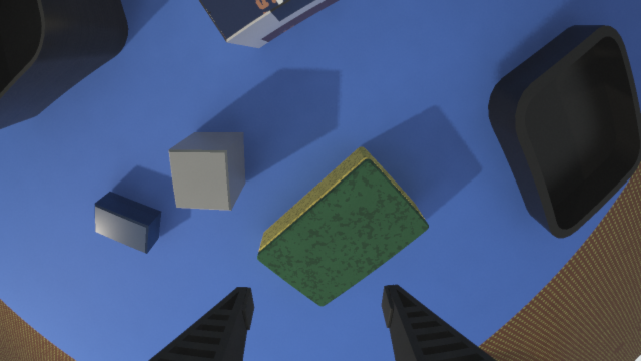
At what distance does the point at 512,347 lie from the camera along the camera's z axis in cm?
136.5

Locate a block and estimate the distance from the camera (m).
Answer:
(208,170), 0.162 m

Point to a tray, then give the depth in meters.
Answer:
(570, 125), 0.195 meters

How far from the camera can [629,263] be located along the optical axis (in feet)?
3.954

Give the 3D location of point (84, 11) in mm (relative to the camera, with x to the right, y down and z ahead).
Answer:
(-132, -94, 122)

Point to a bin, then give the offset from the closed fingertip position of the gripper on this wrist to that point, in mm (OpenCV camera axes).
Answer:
(59, 53), offset (-135, -115, -11)

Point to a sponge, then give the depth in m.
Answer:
[342,230], 0.189 m

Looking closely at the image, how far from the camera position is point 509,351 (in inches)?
54.23

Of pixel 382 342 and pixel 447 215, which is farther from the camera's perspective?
pixel 382 342

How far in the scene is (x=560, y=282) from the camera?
3.918 ft

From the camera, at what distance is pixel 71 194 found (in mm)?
213

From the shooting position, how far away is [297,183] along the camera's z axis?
0.212 meters

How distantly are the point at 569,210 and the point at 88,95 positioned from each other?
1.293ft

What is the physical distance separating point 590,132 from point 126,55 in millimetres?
367

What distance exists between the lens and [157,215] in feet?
0.694

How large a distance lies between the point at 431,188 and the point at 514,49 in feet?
0.389

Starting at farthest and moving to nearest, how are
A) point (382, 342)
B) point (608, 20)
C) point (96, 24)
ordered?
point (382, 342) → point (608, 20) → point (96, 24)

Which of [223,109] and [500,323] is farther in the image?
[500,323]

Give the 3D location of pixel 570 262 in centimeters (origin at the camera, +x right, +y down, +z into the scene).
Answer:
(121.2, 39.6, 114.9)

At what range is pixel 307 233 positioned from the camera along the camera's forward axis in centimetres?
19.0

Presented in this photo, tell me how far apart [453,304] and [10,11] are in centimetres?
48.4
